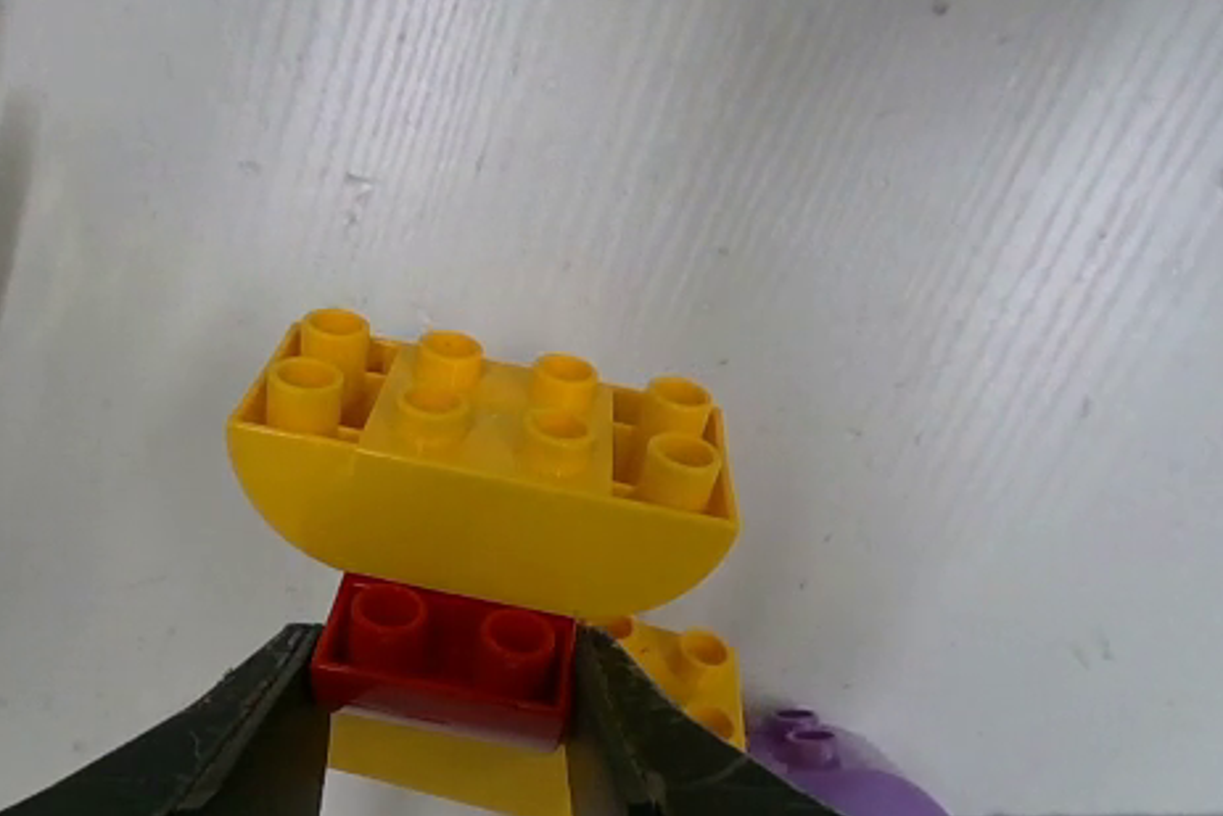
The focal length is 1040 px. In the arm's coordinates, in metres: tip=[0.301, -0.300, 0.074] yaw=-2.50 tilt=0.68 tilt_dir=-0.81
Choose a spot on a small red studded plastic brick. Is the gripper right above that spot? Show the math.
Small red studded plastic brick: at (439, 656)
Spot straight below the gripper: (442, 647)
Offset right in the image: about 0.002 m
Offset up in the image: about 0.006 m
Image right, in the arm's axes = (cos(yaw), sin(yaw)) = (cos(-2.50), sin(-2.50)) = (-0.801, -0.598)
Image up, in the arm's axes = (-sin(yaw), cos(yaw)) = (0.598, -0.801)
Move = offset right * image right + offset up * image up = 0.002 * (-0.801, -0.598) + 0.006 * (0.598, -0.801) = (0.002, -0.006) m
Target = tip + move = (0.301, -0.300) + (0.002, -0.006) = (0.303, -0.306) m
Length of the move = sqrt(0.002^2 + (-0.006)^2) = 0.006 m
Lined up (within 0.02 m)? 0.006 < 0.02, so yes
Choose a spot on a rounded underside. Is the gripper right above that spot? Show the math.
Rounded underside: at (479, 452)
Spot straight below the gripper: (442, 647)
Offset right in the image: about 0.007 m
Offset up in the image: about 0.031 m
Image right, in the arm's axes = (cos(yaw), sin(yaw)) = (cos(-2.50), sin(-2.50)) = (-0.801, -0.598)
Image up, in the arm's axes = (-sin(yaw), cos(yaw)) = (0.598, -0.801)
Move = offset right * image right + offset up * image up = 0.007 * (-0.801, -0.598) + 0.031 * (0.598, -0.801) = (0.013, -0.029) m
Target = tip + move = (0.301, -0.300) + (0.013, -0.029) = (0.314, -0.329) m
Length of the move = sqrt(0.013^2 + (-0.029)^2) = 0.032 m
Lined up (within 0.02 m)? 0.032 >= 0.02, so no
